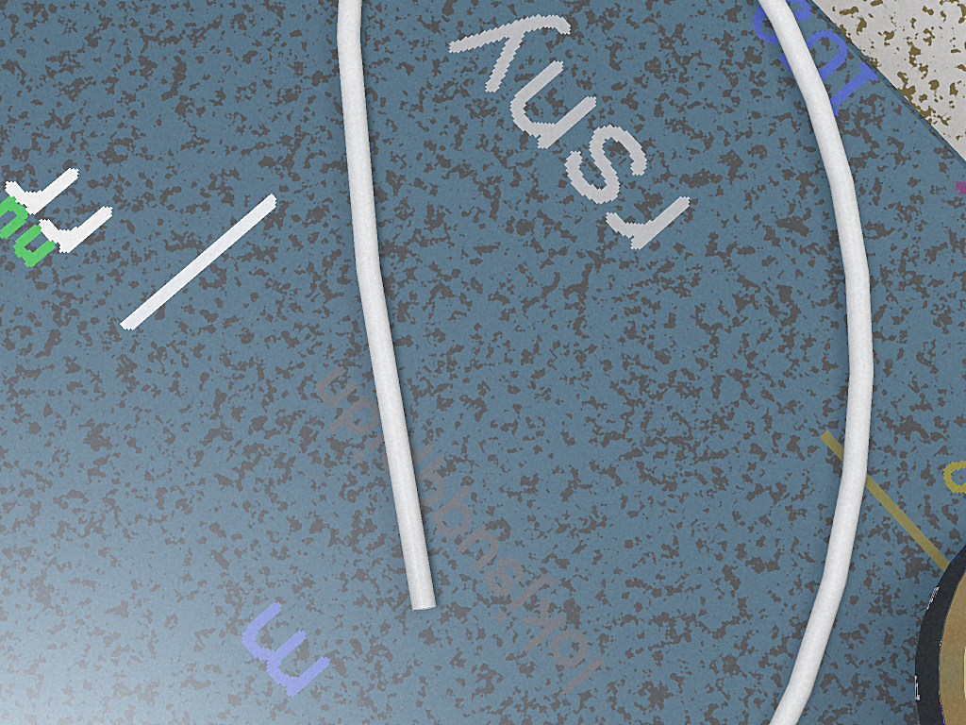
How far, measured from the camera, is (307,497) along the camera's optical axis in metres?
0.496

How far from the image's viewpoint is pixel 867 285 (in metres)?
0.500

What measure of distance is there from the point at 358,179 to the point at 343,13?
0.125 ft

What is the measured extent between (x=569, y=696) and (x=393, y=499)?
0.185ft

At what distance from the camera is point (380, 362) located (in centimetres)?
49.6

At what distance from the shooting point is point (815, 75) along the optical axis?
19.96 inches

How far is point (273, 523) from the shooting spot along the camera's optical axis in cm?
49.5

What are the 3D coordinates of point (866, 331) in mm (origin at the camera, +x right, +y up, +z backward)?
(83, 7, -497)

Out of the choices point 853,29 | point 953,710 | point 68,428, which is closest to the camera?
point 953,710

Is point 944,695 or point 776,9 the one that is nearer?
point 944,695

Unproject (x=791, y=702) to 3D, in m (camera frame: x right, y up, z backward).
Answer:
(0.065, -0.072, -0.484)

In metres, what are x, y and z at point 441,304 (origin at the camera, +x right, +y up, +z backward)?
(-0.009, 0.013, -0.503)

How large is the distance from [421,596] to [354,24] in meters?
0.127

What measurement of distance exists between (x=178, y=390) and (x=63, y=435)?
1.05 inches

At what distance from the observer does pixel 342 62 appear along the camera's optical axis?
507mm

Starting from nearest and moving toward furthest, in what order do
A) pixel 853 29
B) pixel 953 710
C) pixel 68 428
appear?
pixel 953 710
pixel 68 428
pixel 853 29

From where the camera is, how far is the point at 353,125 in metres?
0.504

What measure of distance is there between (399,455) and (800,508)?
8.7cm

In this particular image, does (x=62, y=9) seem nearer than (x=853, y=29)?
Yes

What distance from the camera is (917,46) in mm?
1456

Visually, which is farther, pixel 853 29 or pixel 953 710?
pixel 853 29

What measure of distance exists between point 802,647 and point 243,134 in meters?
0.165

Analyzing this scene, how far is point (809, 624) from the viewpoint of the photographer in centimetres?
48.8
